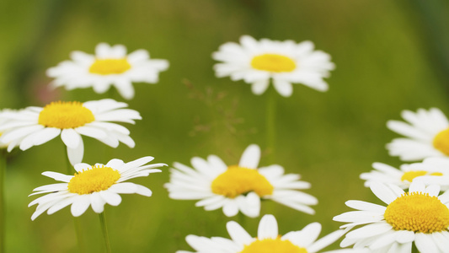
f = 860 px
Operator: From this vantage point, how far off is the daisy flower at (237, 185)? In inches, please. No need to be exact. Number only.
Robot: 11
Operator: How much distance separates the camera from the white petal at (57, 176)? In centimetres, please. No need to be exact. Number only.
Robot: 25
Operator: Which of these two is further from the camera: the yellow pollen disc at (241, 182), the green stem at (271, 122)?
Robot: green stem
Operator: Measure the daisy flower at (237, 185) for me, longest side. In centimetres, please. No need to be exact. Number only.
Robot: 5
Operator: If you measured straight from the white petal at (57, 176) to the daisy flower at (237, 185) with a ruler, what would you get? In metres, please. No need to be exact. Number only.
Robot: 0.07
